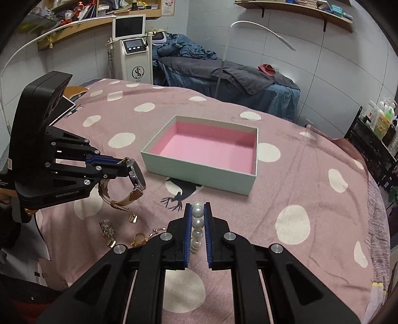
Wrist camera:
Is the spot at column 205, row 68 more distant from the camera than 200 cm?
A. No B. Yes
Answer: A
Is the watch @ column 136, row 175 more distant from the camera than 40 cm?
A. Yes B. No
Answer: B
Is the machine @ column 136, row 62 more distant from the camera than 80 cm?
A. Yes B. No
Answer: A
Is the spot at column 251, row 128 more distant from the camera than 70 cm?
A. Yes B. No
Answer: B
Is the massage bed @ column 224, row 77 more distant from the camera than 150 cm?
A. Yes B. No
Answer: B
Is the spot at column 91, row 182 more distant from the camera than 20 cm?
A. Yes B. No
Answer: B
